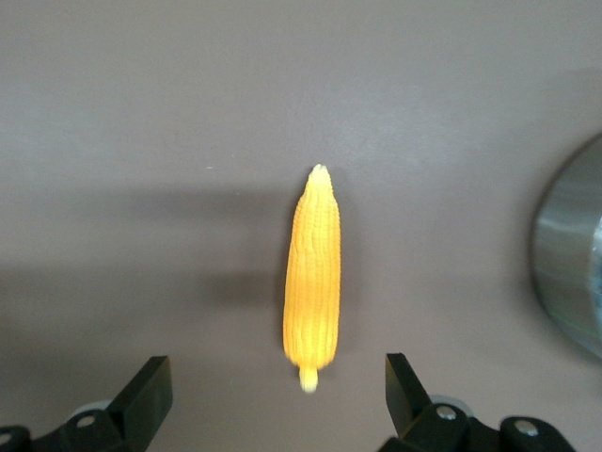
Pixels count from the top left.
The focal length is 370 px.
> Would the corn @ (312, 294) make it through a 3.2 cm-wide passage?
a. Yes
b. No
b.
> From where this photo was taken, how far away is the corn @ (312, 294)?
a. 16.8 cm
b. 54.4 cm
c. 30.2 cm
c.
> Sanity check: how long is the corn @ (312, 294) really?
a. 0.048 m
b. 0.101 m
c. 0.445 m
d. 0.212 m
d.
